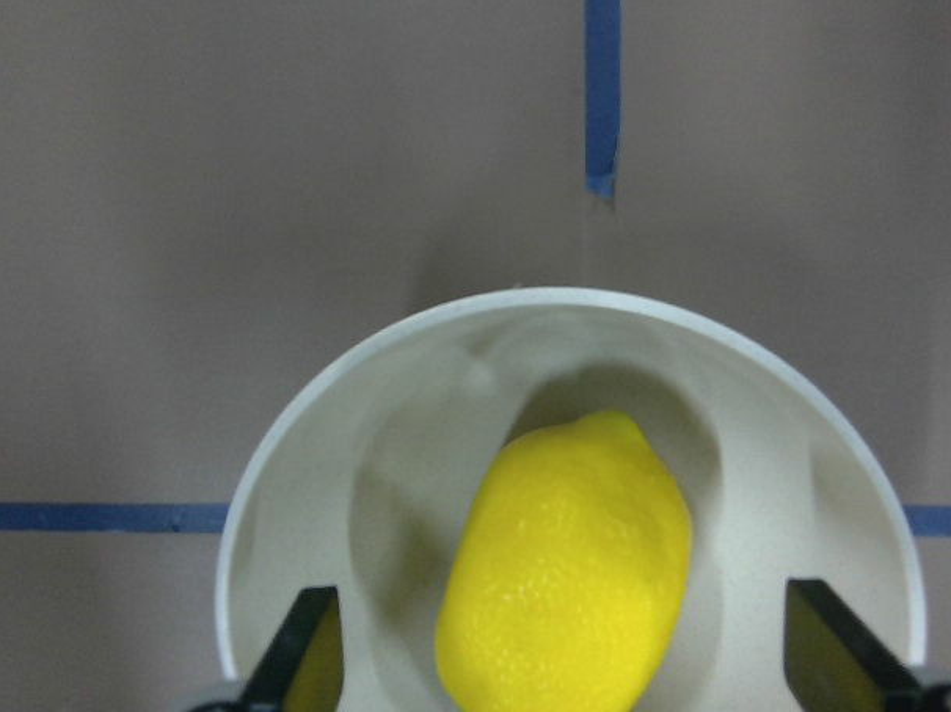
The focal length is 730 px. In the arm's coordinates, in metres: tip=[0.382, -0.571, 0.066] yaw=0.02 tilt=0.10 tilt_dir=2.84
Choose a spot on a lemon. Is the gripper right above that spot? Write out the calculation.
Lemon: at (565, 593)
Where the gripper would land: (558, 586)
Error right in the image: about 0.002 m
Error up in the image: about -0.001 m
Image right, in the arm's axes = (cos(yaw), sin(yaw)) = (cos(0.02), sin(0.02)) = (1.000, 0.020)
Image up, in the arm's axes = (-sin(yaw), cos(yaw)) = (-0.020, 1.000)
Move = error right * image right + error up * image up = 0.002 * (1.000, 0.020) + (-0.001) * (-0.020, 1.000) = (0.002, -0.001) m
New position = tip + move = (0.382, -0.571) + (0.002, -0.001) = (0.384, -0.572) m
Distance to move = sqrt(0.002^2 + (-0.001)^2) = 0.002 m
Lined up (within 0.02 m)? 0.002 < 0.02, so yes
